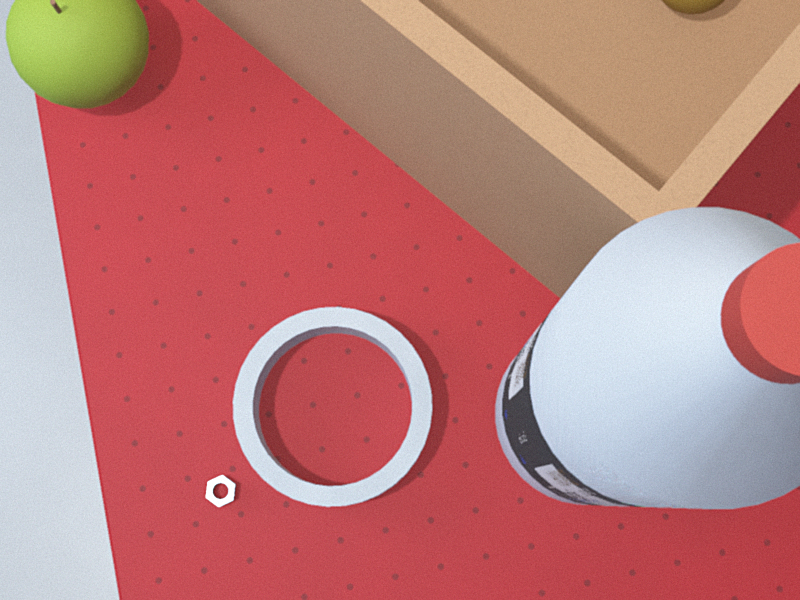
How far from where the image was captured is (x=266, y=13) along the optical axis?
514mm

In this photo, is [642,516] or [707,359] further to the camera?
[642,516]

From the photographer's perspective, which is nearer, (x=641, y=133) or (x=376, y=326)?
(x=376, y=326)

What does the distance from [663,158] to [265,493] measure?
26.2 cm

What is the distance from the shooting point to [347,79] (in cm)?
50.8

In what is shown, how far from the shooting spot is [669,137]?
0.573 m

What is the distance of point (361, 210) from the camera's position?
0.570 meters

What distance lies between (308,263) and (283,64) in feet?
0.338

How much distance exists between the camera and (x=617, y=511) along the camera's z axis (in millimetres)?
543

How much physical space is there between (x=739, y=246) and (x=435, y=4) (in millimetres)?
337

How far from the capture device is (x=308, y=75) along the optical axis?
55.3 cm

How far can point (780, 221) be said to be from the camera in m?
0.568

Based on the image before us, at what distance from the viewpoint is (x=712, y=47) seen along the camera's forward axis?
58.1 centimetres

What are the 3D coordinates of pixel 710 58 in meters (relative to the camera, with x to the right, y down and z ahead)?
(0.162, -0.126, 0.580)

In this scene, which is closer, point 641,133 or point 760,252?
point 760,252

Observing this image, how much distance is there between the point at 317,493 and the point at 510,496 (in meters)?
0.095

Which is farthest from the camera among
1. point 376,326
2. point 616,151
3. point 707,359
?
point 616,151

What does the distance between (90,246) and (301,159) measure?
11.6 centimetres

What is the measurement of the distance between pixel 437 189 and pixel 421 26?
0.157 metres

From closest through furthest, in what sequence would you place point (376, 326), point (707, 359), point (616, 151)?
point (707, 359) < point (376, 326) < point (616, 151)

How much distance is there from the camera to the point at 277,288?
1.847ft

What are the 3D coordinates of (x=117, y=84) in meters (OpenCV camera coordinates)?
(-0.138, -0.105, 0.544)

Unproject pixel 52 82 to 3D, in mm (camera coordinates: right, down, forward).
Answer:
(-166, -104, 532)
